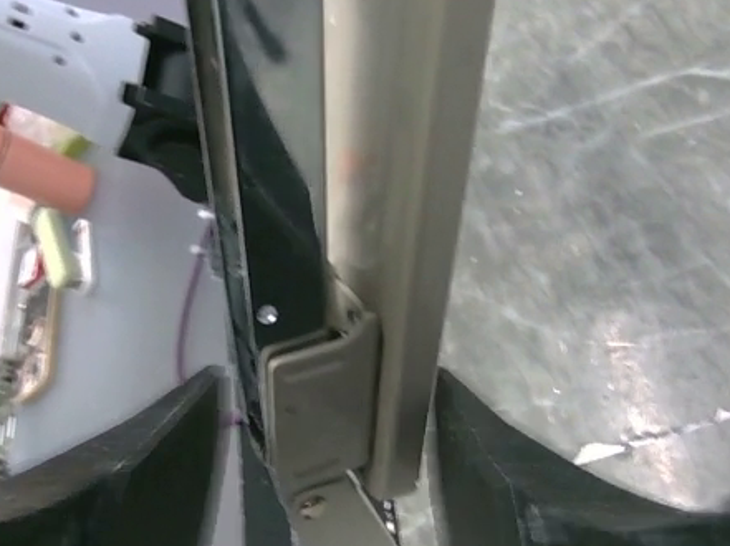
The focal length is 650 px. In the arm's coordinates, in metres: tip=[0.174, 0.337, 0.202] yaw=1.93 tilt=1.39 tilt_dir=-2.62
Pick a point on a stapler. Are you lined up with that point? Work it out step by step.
Stapler: at (403, 158)
Spot straight below the gripper: (631, 493)
Offset right in the picture ~ 0.055 m, after correcting for the viewing angle (in raw pixels, the point is left of the landing spot)
Offset up in the picture ~ 0.012 m
Picture right, in the arm's axes = (cos(yaw), sin(yaw)) = (cos(1.93), sin(1.93)) = (-0.352, 0.936)
Picture up, in the arm's axes = (-sin(yaw), cos(yaw)) = (-0.936, -0.352)
Move = offset right * picture right + offset up * picture up = 0.055 * (-0.352, 0.936) + 0.012 * (-0.936, -0.352) = (-0.031, 0.047) m
New position = tip + move = (0.174, 0.337) + (-0.031, 0.047) = (0.143, 0.384) m
Distance to move = sqrt((-0.031)**2 + 0.047**2) = 0.056 m
Lined up (within 0.02 m)? 0.056 >= 0.02, so no
